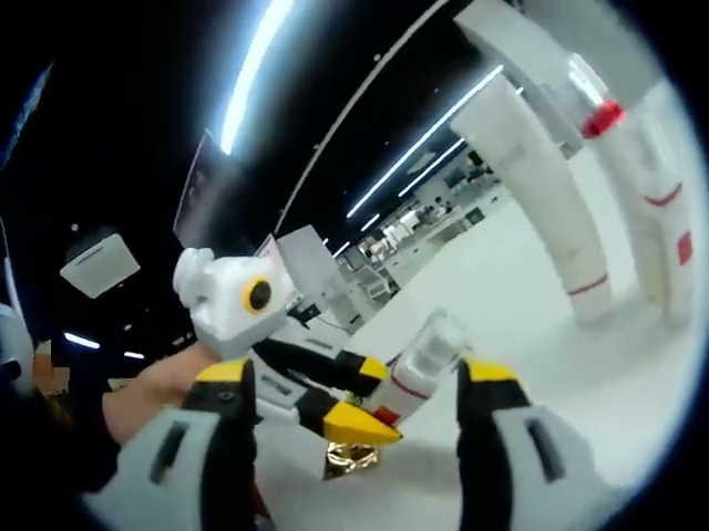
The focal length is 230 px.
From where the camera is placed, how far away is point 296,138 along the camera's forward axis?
2601 mm

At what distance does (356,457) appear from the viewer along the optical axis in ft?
0.508

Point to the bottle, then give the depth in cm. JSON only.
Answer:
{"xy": [420, 366], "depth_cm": 10.7}

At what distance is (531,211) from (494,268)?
0.289 metres

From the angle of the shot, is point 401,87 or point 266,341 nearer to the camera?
point 266,341

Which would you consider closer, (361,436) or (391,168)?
(361,436)

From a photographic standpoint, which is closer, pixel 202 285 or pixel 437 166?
pixel 202 285

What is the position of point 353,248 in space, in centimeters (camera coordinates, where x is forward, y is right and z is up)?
(529.6, 1.0, 31.0)

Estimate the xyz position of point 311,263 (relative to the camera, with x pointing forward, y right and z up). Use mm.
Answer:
(4762, -860, -39)

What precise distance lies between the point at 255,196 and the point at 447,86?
387.9 cm

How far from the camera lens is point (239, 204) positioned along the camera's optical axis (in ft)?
2.276

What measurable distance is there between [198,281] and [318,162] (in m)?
3.684

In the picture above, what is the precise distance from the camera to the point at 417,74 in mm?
2364

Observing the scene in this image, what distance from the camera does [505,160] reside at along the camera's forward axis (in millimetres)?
118

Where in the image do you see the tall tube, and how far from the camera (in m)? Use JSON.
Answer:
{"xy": [544, 188], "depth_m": 0.105}

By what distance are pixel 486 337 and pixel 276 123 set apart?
9.035ft

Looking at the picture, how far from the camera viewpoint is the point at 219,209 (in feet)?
2.410

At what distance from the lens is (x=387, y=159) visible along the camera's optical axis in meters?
4.310

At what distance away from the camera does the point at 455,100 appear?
319.1 centimetres
